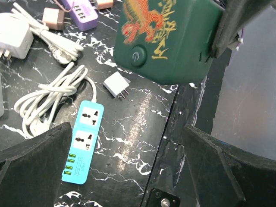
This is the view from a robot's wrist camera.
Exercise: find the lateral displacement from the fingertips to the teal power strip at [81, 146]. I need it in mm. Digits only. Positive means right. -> -89
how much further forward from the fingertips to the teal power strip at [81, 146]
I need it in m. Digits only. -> 0.085
